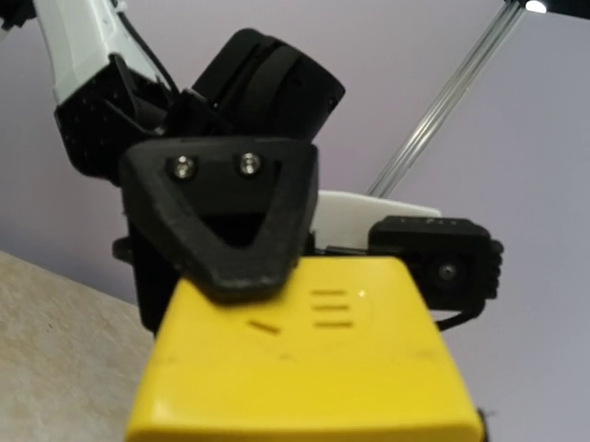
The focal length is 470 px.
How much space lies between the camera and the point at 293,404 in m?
0.072

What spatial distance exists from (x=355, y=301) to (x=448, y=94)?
951 mm

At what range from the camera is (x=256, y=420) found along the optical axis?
68mm

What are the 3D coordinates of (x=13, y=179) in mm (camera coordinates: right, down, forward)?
(-440, -67, 681)

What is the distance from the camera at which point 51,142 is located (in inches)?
26.84

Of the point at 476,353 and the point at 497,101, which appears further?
the point at 497,101

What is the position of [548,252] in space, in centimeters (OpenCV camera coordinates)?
(40.8, 5.0, 68.5)

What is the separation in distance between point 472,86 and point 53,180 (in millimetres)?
832

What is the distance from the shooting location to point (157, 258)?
139 millimetres

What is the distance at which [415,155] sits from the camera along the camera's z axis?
3.191 ft

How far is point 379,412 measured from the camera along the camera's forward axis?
0.231 ft

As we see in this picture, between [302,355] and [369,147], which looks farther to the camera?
[369,147]

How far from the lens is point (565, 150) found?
728 mm

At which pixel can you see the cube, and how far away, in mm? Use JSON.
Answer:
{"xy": [304, 368], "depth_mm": 79}

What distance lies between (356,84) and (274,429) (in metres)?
0.862

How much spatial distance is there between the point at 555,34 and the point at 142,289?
0.974 meters

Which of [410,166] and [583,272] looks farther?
[410,166]

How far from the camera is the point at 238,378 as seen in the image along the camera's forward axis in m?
0.076
